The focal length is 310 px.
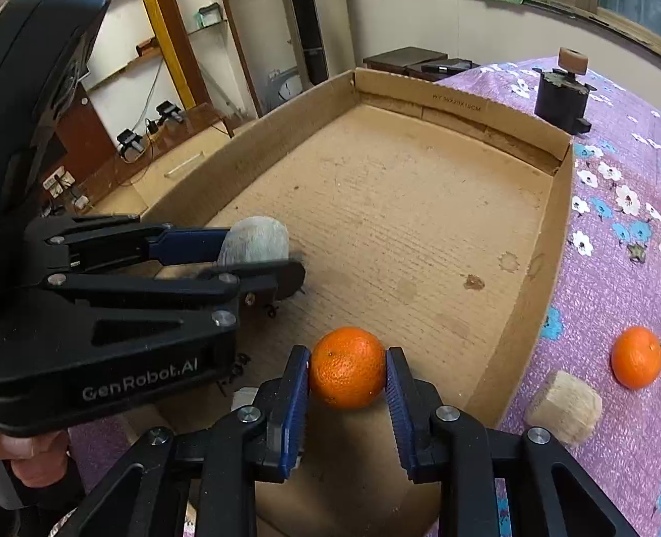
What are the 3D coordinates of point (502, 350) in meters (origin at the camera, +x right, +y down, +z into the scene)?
(0.078, 0.037, 0.122)

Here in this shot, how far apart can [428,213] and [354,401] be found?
0.123 meters

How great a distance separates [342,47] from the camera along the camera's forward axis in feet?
4.859

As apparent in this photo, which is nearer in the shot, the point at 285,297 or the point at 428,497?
the point at 428,497

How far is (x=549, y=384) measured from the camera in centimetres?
9.8

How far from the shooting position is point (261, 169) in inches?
8.80

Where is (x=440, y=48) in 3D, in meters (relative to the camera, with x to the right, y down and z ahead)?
(0.544, -1.128, 1.216)

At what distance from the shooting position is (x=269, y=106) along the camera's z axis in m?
1.883

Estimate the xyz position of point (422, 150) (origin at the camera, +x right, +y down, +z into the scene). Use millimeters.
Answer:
(69, -90, 218)

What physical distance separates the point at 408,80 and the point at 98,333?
0.269 metres

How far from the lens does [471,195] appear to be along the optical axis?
186mm

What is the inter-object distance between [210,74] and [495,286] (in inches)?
79.39

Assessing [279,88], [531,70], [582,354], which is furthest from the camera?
[279,88]

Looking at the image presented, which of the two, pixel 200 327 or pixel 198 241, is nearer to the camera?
pixel 200 327

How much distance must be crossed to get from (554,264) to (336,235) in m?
0.119

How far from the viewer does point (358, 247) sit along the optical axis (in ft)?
0.564

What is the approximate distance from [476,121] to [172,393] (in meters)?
0.262

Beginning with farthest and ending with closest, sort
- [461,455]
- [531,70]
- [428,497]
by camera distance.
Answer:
[531,70] > [428,497] > [461,455]

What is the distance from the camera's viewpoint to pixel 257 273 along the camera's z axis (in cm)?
12.5

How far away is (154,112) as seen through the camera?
1.488 meters

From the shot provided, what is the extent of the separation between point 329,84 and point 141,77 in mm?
1796

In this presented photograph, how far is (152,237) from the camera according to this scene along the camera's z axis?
0.134 metres

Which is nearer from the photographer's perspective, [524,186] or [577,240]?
[577,240]
